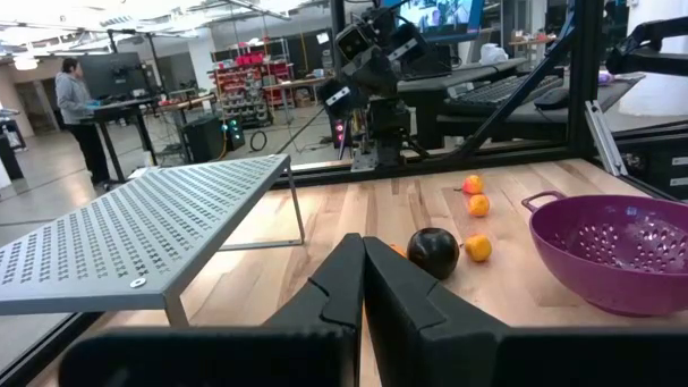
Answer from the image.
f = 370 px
If the image were mirrored left to right before planning, on which side, left or right, would the purple bowl @ (611, 238) appear?
a: left
b: right
Answer:
a
Moving the purple bowl @ (611, 238) away from the photo's centre by pulling: which side is the puller on, left or right?
a: left
b: right
Answer:
b
To grab the dark ball, should the gripper head right or left in the camera's view?
a: left
b: right
Answer:
b
Seen from the camera, to align the gripper with the dark ball, should I move the dark ball right or left?
a: left
b: right
Answer:
a
